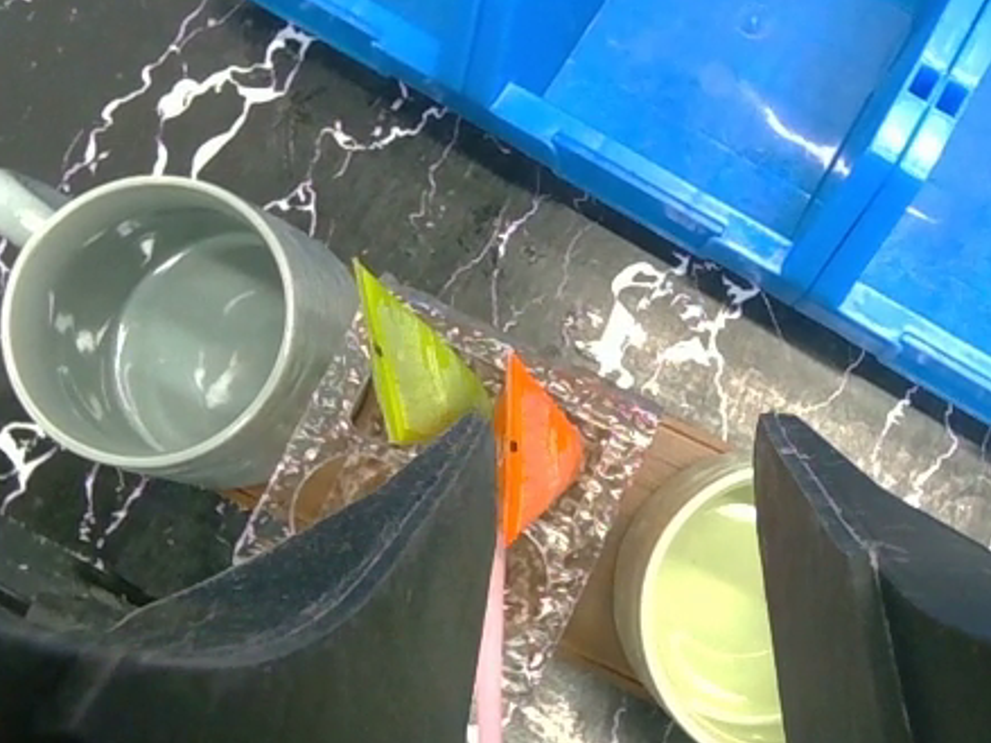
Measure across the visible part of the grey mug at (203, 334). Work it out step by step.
Real size ≈ 9.9 cm
Edge pixels: (6, 291), (330, 363)
Size in pixels = sqrt((330 - 6)^2 + (363 - 291)^2) = 332 px
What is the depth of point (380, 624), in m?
0.08
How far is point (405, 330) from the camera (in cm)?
25.6
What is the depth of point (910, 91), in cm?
32.5
